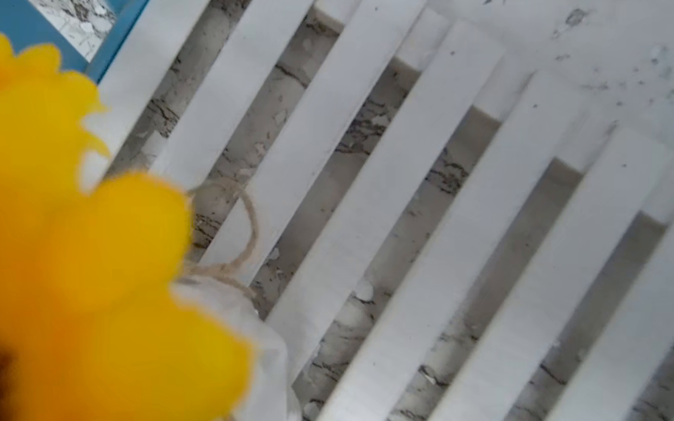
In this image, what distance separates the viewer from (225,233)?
7.34 inches

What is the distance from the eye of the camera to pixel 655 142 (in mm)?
200

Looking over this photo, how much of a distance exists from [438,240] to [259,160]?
6.9 centimetres

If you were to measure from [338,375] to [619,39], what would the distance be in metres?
0.15

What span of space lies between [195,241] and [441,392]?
0.10m

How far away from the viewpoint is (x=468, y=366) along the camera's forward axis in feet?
0.62

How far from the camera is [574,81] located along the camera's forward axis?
21.9 cm

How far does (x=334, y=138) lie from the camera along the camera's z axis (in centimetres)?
19.2

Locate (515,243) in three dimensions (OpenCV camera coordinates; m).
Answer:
(0.060, 0.012, 0.203)

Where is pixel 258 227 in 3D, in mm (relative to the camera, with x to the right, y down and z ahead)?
(-30, 6, 188)

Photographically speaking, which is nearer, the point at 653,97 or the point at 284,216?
the point at 284,216

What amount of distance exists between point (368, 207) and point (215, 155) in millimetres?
57

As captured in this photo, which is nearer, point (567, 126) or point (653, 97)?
point (567, 126)

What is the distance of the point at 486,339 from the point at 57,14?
197 mm

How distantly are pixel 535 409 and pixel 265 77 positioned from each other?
5.78 inches

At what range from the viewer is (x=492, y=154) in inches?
7.71

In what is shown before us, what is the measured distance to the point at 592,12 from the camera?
222 mm

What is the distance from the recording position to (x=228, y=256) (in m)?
0.19

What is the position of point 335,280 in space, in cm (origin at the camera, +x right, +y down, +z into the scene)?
(-0.2, 2.3, 18.8)

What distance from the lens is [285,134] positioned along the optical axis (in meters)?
0.19
